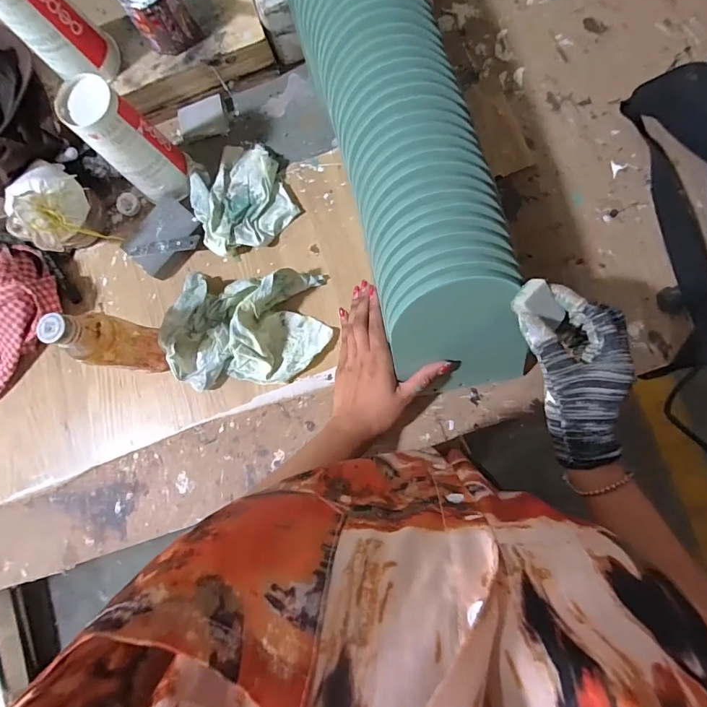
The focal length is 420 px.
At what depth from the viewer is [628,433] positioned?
4.282 feet

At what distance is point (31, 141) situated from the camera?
1.752ft

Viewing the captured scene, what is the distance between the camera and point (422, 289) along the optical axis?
40.9 cm

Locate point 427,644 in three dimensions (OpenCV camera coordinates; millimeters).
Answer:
(28, 108, 165)

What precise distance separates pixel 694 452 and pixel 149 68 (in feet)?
5.350

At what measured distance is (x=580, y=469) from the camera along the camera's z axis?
35.8cm

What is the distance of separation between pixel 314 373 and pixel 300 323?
0.068m

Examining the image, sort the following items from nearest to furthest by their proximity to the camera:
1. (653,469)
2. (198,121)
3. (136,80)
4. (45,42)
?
(45,42)
(136,80)
(198,121)
(653,469)

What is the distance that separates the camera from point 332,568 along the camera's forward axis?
19.3cm

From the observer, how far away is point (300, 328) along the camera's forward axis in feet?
1.789

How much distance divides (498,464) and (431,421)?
0.871 metres

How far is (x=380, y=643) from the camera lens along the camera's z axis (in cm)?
16.6

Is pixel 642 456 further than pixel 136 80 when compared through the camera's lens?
Yes

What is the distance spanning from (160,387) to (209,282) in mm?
153

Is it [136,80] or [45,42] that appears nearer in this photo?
[45,42]

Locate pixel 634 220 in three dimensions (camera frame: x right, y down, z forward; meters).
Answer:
(0.353, -0.168, 0.513)

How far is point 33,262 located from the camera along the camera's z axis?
1.921ft

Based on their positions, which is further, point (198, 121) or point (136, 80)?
point (198, 121)

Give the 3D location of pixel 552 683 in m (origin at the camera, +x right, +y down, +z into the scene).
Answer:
(0.068, 0.112, 0.150)

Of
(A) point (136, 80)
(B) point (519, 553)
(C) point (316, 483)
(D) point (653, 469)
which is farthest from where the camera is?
(D) point (653, 469)

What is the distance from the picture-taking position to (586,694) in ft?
0.474

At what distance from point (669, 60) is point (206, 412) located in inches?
29.81

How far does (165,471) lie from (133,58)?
0.552 m
